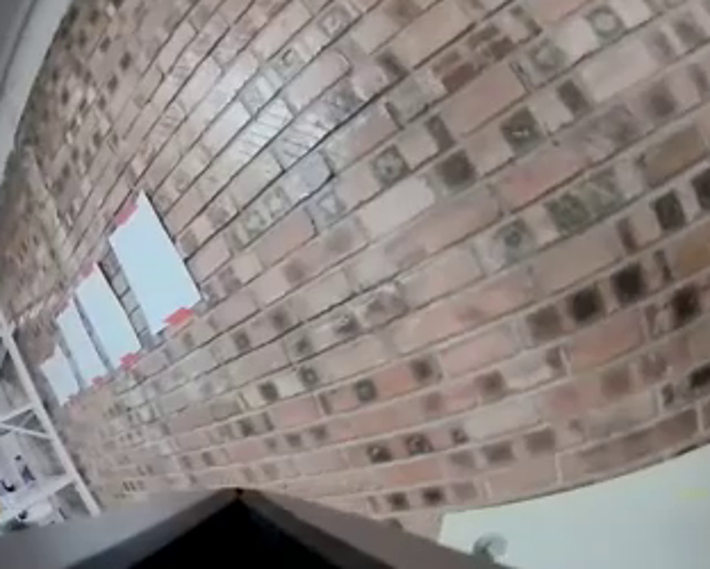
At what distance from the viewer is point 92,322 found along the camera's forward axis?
85.7 cm

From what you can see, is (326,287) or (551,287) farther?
(326,287)

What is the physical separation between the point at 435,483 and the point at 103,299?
3.162ft

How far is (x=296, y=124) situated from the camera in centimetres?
54.8

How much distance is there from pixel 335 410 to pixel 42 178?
120.4cm

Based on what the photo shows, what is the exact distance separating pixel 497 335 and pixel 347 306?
0.23 m

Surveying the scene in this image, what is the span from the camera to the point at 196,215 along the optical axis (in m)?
0.65

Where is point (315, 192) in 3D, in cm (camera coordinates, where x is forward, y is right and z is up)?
(56.3, -6.1, 15.2)

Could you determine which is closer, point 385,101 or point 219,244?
point 385,101

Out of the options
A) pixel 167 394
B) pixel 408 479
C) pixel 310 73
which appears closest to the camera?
pixel 310 73

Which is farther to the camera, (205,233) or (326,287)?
(205,233)

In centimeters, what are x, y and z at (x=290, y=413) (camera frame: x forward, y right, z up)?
(65.9, -12.3, -26.1)

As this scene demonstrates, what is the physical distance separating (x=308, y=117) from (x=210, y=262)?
33.9 centimetres

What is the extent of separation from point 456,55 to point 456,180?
0.579 ft

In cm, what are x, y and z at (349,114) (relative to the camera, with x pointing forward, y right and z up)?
(52.1, 0.1, 26.1)

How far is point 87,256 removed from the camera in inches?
31.81

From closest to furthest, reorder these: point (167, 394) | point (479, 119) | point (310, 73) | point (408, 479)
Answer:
point (479, 119), point (310, 73), point (408, 479), point (167, 394)

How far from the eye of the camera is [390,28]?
1.561 feet

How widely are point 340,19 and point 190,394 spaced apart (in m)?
0.84

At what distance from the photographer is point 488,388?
1.731 ft

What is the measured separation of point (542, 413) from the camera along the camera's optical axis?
0.51 metres

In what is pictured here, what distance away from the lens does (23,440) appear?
149.6cm

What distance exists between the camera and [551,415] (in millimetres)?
501
